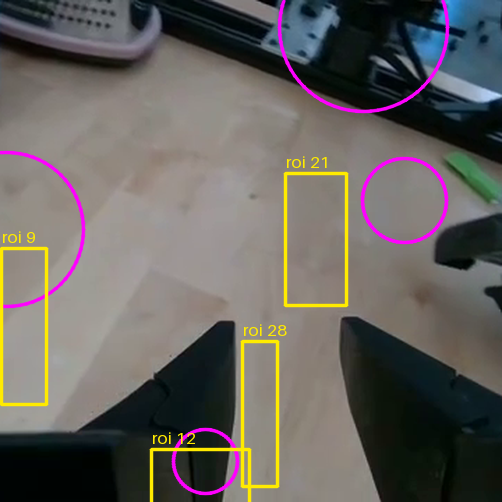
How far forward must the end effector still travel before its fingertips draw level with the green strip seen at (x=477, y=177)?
around 30.5 cm

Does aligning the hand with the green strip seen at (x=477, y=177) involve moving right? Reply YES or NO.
YES

